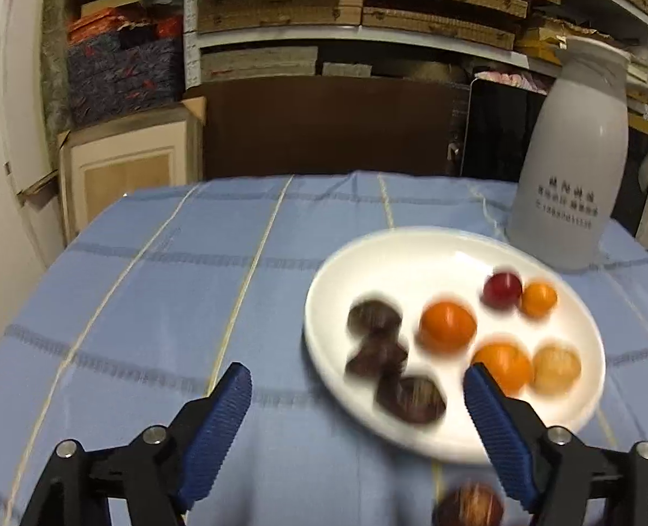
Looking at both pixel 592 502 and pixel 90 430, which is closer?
pixel 592 502

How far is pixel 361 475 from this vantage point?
17.5 centimetres

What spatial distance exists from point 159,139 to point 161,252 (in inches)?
31.85

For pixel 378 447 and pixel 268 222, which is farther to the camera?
pixel 268 222

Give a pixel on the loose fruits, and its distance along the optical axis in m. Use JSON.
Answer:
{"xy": [469, 514], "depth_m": 0.130}

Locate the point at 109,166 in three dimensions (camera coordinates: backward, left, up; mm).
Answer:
(-1001, 781, 354)

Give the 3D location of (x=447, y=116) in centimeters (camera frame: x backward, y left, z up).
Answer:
(-100.3, -40.5, 50.2)

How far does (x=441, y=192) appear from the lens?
0.519 m

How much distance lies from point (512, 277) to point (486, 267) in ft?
0.188

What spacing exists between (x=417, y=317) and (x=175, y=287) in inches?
9.54

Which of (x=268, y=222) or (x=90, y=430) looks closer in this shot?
(x=90, y=430)

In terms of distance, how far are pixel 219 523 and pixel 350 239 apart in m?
0.326

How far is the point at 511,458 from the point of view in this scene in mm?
64

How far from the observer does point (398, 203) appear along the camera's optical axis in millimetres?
486

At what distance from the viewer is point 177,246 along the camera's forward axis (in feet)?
1.288

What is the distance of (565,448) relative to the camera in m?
0.055

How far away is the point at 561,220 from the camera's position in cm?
32.5

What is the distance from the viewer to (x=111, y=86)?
0.986 m
